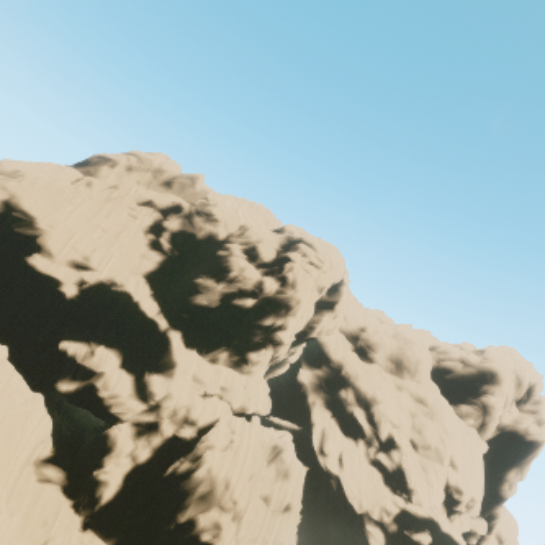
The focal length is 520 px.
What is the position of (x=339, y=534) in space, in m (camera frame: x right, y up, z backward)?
(7.57, -26.83, -59.64)

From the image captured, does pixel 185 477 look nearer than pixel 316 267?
Yes

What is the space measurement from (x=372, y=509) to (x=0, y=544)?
3759cm

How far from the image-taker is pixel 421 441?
67.8 metres

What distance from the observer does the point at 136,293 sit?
169ft

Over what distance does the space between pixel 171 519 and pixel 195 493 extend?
8.70 ft

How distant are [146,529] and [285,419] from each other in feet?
95.7

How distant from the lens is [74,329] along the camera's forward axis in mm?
50940

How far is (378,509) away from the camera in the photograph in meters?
59.1

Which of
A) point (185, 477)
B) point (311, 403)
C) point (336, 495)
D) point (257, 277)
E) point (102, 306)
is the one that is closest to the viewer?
point (185, 477)

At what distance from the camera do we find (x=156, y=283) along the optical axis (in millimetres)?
55847

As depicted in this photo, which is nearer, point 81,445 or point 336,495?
point 81,445

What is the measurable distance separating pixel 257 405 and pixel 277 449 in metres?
4.49

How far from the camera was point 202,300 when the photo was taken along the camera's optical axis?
175ft

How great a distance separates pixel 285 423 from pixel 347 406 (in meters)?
8.42

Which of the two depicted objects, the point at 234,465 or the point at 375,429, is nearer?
the point at 234,465

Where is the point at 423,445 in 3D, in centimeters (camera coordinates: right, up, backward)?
(1907, -2103, -6737)

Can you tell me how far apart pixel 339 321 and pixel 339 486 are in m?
17.5

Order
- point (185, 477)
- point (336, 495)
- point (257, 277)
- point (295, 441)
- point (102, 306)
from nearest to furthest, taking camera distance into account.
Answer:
point (185, 477)
point (102, 306)
point (257, 277)
point (336, 495)
point (295, 441)

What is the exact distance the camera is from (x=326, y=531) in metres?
59.2

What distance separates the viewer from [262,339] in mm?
55290

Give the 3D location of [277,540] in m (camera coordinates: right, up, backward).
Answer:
(1.00, -24.61, -54.33)

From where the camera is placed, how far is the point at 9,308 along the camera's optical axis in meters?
50.7
